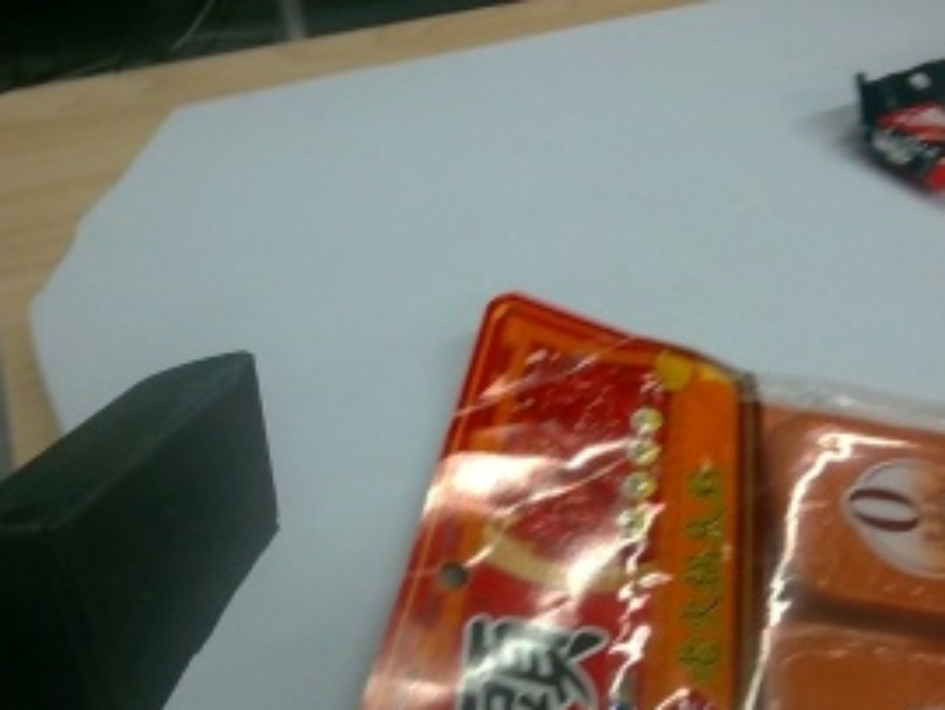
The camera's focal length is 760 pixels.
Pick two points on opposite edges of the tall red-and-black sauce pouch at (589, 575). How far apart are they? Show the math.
Actual size ≈ 8.6 cm
Edges: (406, 567), (752, 583)
Size in the image = √((752 − 406)² + (583 − 567)²) = 346 px
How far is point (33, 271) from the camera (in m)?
0.28
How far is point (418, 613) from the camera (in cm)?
18.2
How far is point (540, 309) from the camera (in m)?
0.24
